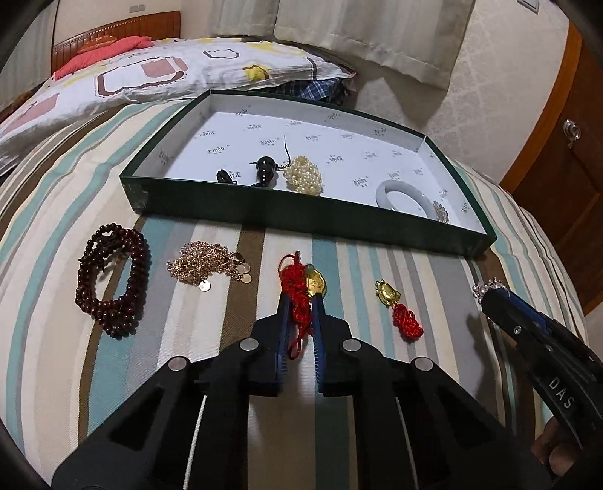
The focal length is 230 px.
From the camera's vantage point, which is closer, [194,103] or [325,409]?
[325,409]

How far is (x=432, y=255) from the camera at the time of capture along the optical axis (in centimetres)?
18.2

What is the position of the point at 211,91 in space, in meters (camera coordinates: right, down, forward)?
(-0.121, -0.204, 0.247)

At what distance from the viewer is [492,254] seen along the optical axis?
203 mm

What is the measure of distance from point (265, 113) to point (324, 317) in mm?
282

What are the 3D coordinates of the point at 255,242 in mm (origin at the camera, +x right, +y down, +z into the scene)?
(-30, -1, 151)

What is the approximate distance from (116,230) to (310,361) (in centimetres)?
14.7

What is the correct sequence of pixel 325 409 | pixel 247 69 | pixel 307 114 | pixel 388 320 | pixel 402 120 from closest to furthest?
pixel 325 409, pixel 388 320, pixel 307 114, pixel 247 69, pixel 402 120

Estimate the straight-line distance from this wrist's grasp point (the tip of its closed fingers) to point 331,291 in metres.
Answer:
0.021

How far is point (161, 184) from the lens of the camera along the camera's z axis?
0.413 feet

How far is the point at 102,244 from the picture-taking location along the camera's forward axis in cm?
11.2

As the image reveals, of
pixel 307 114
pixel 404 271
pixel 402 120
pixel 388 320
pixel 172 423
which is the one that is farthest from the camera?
pixel 402 120

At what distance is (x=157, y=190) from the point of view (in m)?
0.129

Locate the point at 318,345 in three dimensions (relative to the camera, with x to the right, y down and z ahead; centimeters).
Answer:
(0.6, 3.9, 8.2)

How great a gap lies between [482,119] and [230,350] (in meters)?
0.917

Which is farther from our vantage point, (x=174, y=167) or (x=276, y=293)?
(x=174, y=167)

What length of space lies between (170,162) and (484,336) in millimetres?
320

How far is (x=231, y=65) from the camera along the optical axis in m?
0.510

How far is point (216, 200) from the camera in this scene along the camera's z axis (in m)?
0.139

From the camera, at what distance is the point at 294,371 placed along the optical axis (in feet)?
0.346

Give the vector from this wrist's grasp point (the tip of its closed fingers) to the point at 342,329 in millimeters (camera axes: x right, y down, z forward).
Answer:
(17, 1, -40)

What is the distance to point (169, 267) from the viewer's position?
0.125m

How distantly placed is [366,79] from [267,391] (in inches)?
40.48

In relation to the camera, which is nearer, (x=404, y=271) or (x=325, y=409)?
(x=325, y=409)

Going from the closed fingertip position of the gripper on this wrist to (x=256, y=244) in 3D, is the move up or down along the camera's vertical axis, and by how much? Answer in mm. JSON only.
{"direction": "up", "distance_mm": 34}

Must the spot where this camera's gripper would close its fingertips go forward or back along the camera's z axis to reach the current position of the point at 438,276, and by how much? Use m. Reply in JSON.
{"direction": "forward", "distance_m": 0.037}

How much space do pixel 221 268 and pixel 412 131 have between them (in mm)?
327
